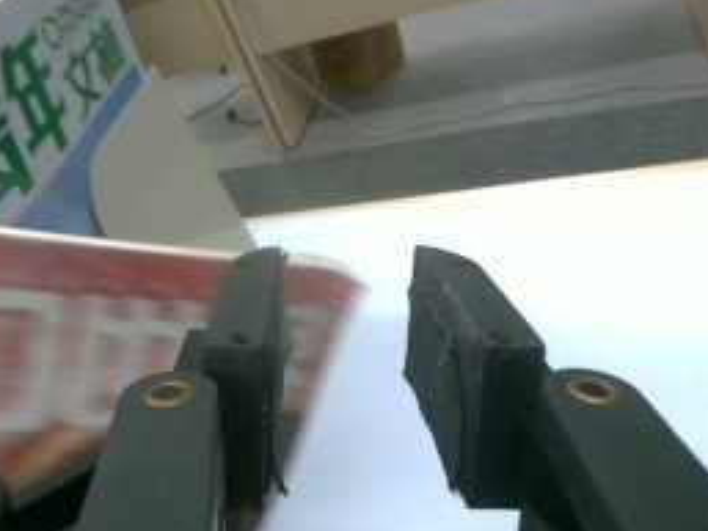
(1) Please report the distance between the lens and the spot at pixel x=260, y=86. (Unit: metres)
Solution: 1.74 m.
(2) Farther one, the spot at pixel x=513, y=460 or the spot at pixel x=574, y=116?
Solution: The spot at pixel x=574, y=116.
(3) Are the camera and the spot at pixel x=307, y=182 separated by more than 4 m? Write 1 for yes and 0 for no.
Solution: 0
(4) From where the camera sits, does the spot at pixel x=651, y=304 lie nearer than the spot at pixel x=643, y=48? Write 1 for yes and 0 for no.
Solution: 1
